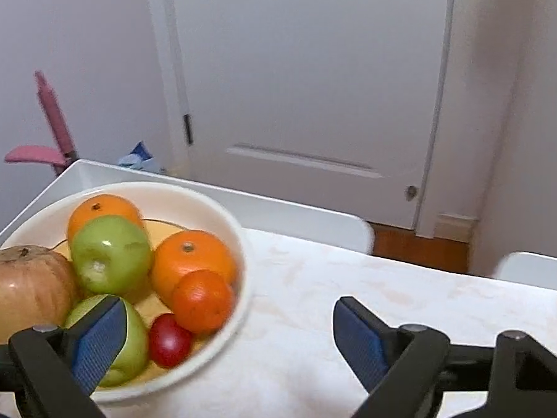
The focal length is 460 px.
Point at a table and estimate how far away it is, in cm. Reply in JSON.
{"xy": [436, 310], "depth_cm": 30.3}
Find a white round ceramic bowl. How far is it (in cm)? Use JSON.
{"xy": [220, 211], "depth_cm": 35.9}
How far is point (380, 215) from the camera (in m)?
1.427
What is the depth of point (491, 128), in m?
1.087
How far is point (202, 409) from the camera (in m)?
0.266
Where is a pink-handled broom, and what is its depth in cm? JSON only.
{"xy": [56, 115], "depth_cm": 54.4}
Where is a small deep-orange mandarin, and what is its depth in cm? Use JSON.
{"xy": [202, 302], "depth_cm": 26.8}
